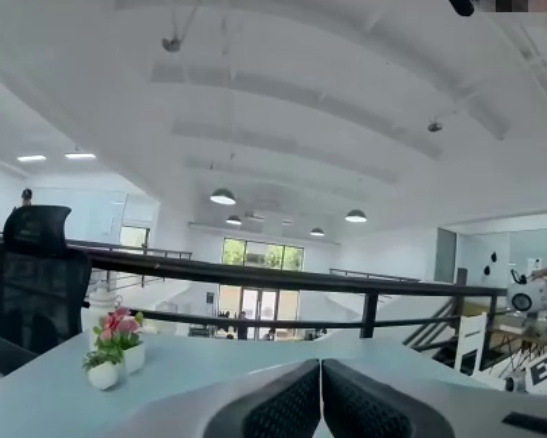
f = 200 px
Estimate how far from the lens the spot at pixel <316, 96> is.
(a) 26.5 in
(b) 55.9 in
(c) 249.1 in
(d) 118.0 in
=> d
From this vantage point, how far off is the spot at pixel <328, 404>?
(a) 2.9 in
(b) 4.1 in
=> a
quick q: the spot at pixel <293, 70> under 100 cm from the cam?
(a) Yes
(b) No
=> b
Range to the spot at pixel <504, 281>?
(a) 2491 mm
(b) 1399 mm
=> a
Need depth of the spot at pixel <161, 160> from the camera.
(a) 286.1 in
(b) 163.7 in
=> b
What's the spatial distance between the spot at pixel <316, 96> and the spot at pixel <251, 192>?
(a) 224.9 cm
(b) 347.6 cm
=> b
